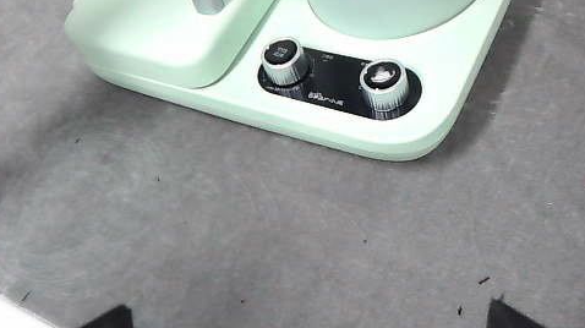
Question: In the picture, would the knob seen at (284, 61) be moved right or left to get to the lid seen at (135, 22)?
Answer: Left.

Question: In which vertical direction within the image would the gripper move toward the lid?
Answer: Up.

